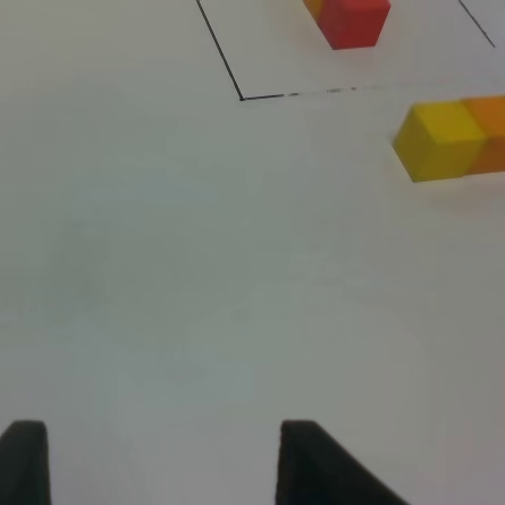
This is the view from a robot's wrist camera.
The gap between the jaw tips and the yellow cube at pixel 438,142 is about 41.9 cm.
